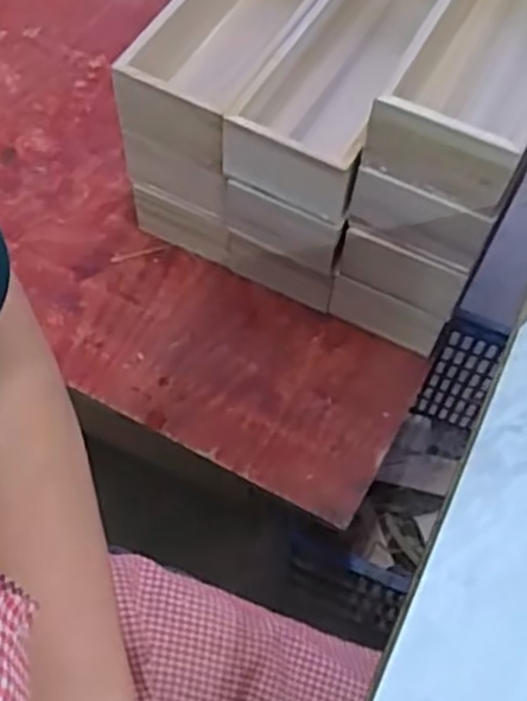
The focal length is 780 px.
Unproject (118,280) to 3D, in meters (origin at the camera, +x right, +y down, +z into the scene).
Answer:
(-0.137, -0.066, 0.737)

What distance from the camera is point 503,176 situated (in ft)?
1.68

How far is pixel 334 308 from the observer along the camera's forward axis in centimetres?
71.4

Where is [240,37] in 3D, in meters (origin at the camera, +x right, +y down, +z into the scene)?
(-0.020, -0.265, 0.673)

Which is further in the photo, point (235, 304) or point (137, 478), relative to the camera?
point (137, 478)

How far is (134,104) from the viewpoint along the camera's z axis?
2.042 feet

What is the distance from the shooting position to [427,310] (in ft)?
2.14

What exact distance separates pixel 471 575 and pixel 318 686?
0.396 ft

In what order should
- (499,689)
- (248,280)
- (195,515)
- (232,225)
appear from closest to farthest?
(499,689), (232,225), (248,280), (195,515)

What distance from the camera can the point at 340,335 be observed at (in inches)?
28.11

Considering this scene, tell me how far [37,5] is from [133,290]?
0.45 metres

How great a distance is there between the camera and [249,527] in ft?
3.44

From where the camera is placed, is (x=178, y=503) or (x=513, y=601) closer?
(x=513, y=601)

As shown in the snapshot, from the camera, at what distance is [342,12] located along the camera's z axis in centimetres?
68.7

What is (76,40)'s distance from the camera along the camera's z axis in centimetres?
89.3

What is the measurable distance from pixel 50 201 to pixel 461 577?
22.65 inches

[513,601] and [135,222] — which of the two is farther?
[135,222]

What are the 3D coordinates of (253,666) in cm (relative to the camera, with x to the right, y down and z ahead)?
(-0.6, 17.3, 41.8)

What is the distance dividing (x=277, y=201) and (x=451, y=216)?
13.9cm

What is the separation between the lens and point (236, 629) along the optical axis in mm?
426

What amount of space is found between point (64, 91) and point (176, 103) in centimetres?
31.0

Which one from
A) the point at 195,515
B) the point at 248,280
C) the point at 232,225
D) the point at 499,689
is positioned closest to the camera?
the point at 499,689

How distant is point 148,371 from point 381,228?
0.24 m
